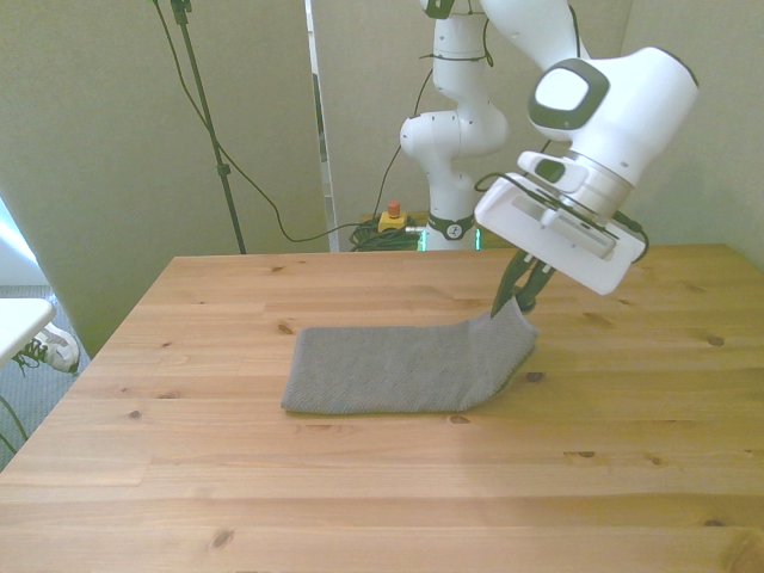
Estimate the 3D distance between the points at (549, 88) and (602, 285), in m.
0.249
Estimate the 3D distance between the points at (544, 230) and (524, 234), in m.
0.024
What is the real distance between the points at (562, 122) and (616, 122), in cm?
6.1
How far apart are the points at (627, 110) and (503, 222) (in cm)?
17.4
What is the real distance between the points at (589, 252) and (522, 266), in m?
0.080
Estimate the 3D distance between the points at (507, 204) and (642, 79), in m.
0.186
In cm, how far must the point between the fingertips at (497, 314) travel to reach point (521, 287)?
5.2
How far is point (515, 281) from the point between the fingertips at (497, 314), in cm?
5.5
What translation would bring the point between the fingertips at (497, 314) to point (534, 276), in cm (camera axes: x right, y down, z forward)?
3.9, -5.1, -3.4
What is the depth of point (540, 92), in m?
0.570
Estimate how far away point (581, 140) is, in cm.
53.5
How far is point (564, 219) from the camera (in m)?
0.560
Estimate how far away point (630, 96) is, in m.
0.496
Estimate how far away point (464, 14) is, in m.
0.826
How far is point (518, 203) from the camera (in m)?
0.560
